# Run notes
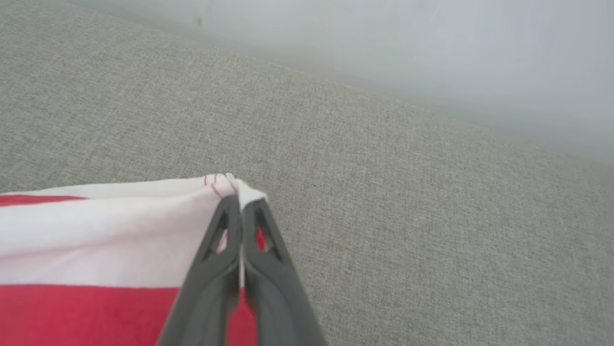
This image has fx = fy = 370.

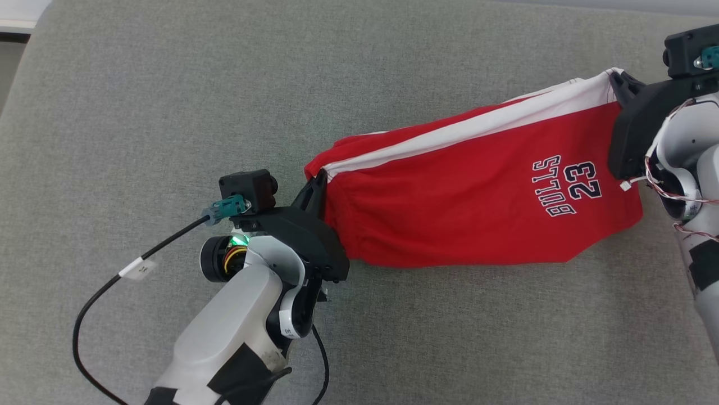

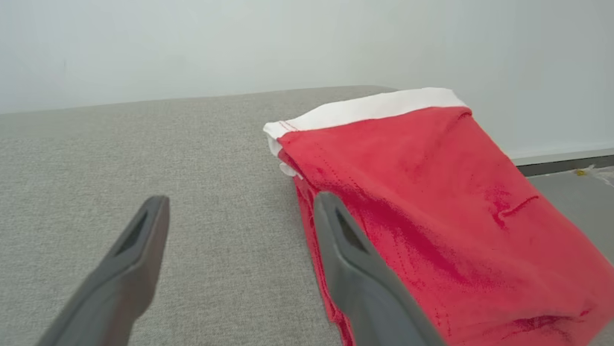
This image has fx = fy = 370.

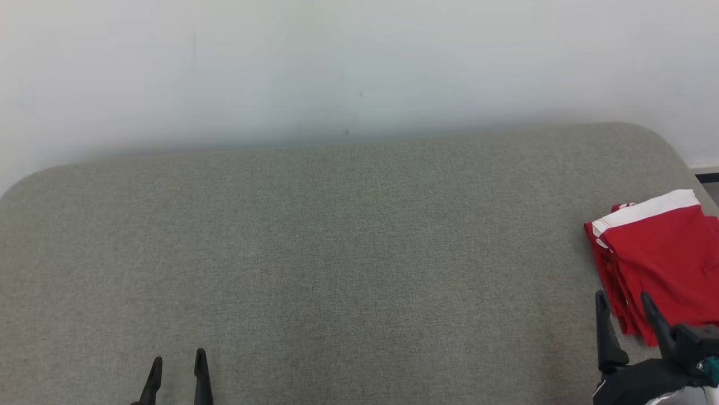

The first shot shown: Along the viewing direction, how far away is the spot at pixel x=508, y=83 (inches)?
15.3 inches

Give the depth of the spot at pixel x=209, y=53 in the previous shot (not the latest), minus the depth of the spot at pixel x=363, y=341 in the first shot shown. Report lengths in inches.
16.5 inches

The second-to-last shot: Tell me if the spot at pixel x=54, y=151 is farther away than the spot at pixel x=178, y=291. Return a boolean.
true

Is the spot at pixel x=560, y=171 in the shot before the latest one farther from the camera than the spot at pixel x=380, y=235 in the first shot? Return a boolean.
true

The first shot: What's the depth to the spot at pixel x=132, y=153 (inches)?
7.5 inches

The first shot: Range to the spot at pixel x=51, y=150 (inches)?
7.1 inches

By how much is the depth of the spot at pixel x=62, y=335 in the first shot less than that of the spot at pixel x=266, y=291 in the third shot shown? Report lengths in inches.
3.7 inches

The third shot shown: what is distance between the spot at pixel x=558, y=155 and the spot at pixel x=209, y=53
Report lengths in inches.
34.1 inches

